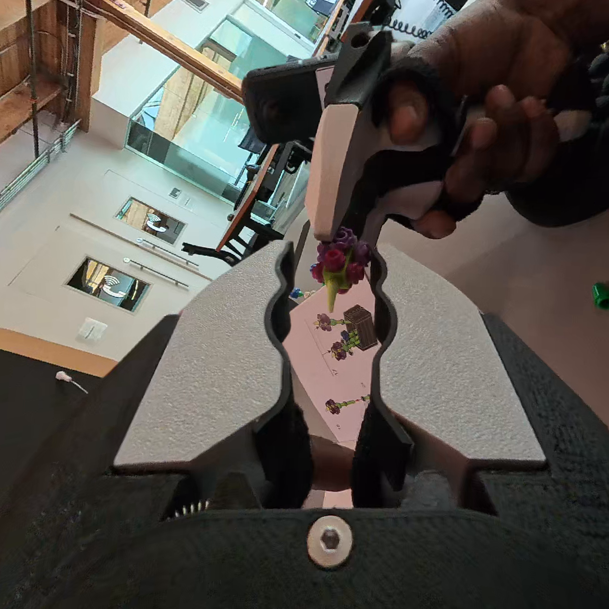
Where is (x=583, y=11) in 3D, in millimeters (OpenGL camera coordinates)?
(131, 138, -161)

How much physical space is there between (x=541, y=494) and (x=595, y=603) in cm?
1.5

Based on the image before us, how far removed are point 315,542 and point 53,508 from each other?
0.128 ft

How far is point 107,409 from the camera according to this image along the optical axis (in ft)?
0.25

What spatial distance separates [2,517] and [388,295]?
0.08 metres

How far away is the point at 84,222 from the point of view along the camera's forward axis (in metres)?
4.96

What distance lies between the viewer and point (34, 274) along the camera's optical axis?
14.778 ft

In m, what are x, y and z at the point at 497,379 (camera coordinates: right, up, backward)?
(0.038, -0.014, -0.075)

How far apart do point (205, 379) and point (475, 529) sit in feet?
0.17

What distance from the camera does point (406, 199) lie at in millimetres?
174

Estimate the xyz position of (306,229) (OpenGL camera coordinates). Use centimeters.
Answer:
(0.7, 14.9, -73.6)

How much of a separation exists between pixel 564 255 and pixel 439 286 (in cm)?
12.9

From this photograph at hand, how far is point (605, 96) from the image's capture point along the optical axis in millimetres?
177

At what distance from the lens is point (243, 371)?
8.1 cm

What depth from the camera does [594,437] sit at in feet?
0.21

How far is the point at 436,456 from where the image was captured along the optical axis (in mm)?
65

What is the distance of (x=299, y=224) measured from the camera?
0.80 meters

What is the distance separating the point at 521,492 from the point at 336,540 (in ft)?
0.10
